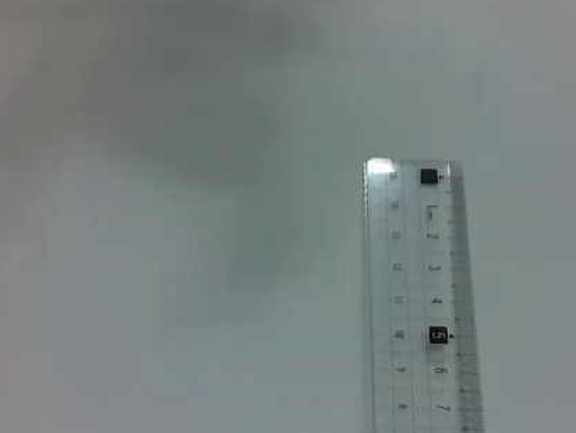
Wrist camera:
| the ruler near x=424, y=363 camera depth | 239 millimeters |
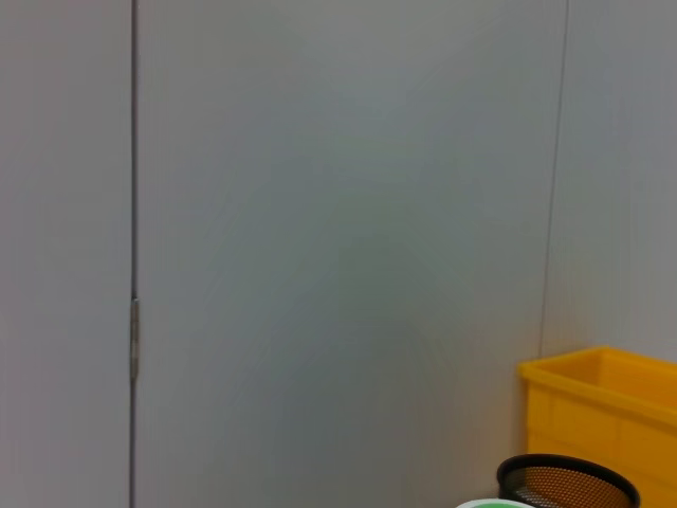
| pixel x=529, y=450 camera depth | 596 millimeters |
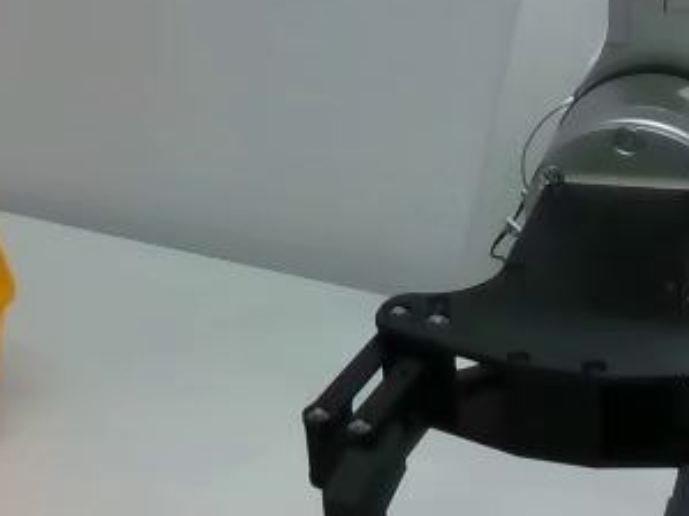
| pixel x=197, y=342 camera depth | 693 millimeters |
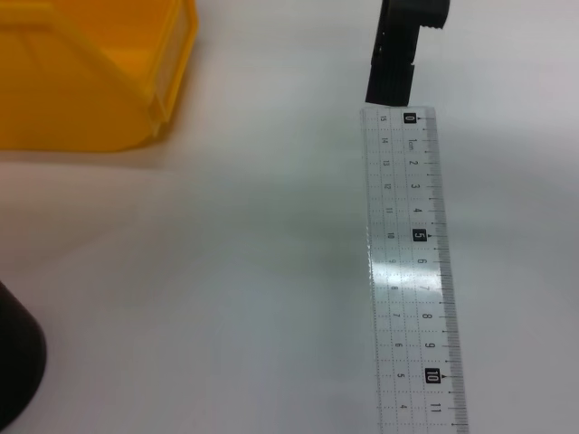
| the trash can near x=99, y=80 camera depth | 312 millimeters |
